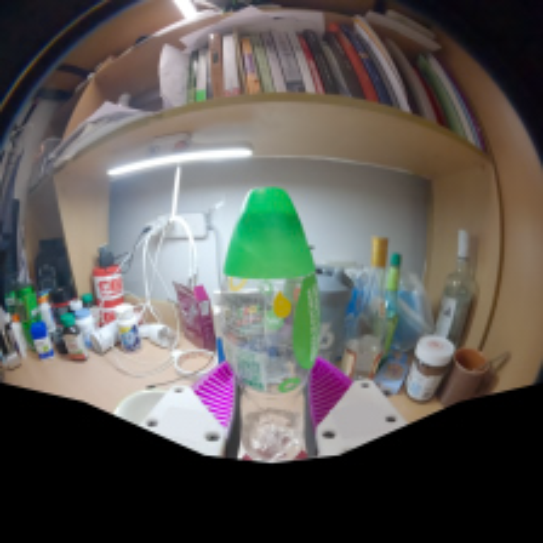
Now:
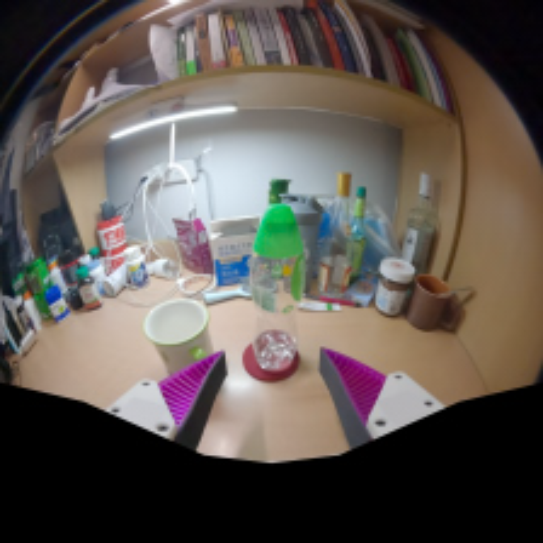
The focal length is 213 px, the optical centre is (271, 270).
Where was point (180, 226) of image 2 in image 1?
[181, 290]
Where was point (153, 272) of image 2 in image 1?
[148, 336]
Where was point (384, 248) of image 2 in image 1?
[417, 324]
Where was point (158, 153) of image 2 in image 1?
[165, 203]
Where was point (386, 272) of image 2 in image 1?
[423, 355]
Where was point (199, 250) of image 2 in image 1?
[201, 322]
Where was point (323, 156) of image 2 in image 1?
[347, 217]
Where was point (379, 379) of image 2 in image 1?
on the gripper
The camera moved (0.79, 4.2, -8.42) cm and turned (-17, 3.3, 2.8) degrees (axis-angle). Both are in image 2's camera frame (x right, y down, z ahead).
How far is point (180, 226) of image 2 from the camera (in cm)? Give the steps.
Match in image 1: (181, 290)
Lens distortion: too large to triangulate
Depth ≈ 51.2 cm
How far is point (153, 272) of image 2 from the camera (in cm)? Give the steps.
Match in image 1: (148, 336)
Lens distortion: too large to triangulate
Depth ≈ 55.5 cm
